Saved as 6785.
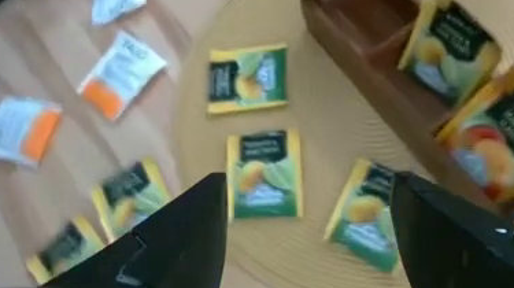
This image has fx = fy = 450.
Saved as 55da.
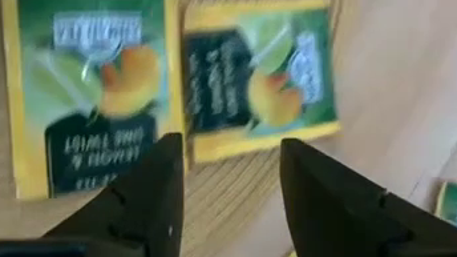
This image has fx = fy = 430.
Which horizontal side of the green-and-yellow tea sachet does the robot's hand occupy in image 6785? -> Left
